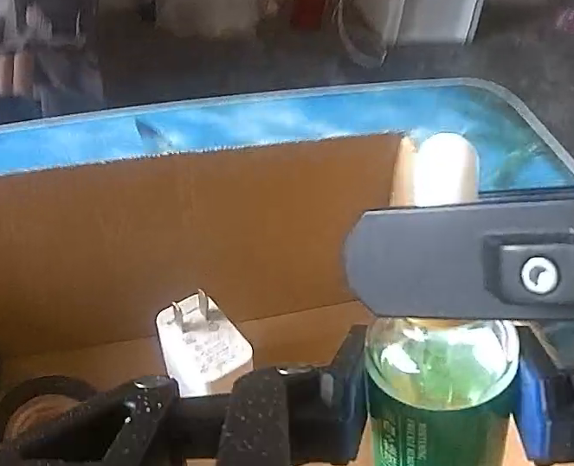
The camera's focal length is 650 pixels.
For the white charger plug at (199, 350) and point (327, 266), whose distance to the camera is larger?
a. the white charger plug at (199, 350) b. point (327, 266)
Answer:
b. point (327, 266)
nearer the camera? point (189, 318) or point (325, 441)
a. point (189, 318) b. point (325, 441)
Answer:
b. point (325, 441)
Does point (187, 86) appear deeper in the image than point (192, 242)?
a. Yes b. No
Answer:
a. Yes
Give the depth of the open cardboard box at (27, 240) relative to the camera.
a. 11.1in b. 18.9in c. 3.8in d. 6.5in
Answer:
a. 11.1in
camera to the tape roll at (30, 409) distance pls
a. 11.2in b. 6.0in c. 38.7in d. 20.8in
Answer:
a. 11.2in
